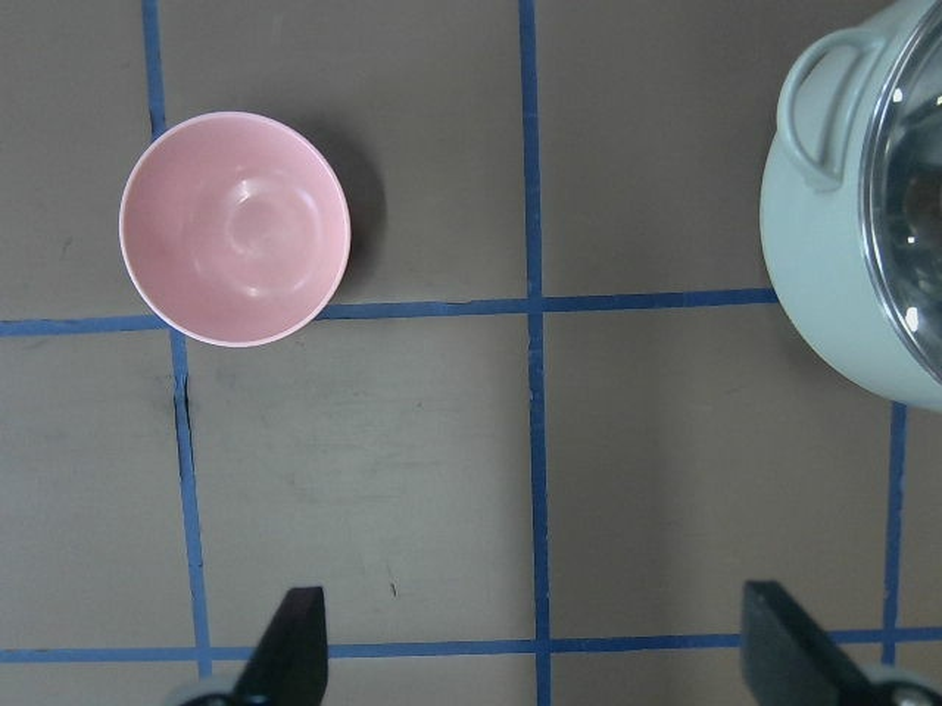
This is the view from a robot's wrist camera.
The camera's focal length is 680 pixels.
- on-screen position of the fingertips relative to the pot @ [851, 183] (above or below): below
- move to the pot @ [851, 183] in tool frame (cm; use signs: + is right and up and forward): (16.0, 12.0, 16.3)
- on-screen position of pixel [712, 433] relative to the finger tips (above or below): above
